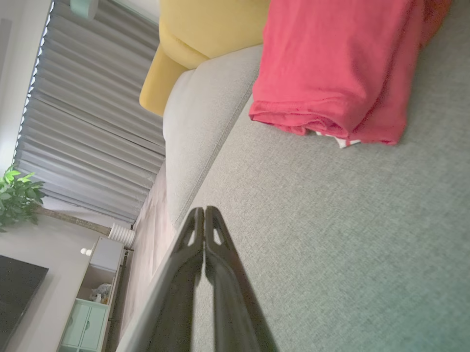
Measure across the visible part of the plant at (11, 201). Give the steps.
True span: about 71.2 cm
Opposite edges: (6, 227), (19, 171)
Span in pixels = sqrt((19 - 6)^2 + (227 - 171)^2) = 57 px
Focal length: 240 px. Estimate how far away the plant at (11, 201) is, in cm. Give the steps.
Depth = focal length * true span / span in pixels = 240 * 71.2 / 57 = 299.8 cm
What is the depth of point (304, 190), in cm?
18.6
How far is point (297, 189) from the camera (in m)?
0.194
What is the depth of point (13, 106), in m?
3.122
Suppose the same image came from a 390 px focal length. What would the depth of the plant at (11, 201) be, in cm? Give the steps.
Depth = focal length * true span / span in pixels = 390 * 71.2 / 57 = 487.2 cm
